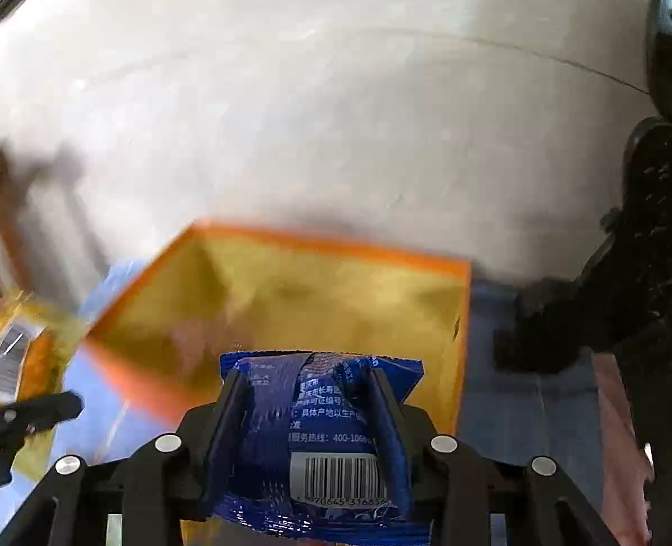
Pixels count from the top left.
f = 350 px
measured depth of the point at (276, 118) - 14.0 inches.
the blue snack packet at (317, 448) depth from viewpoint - 3.6 inches.
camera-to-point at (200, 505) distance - 2.3 inches.
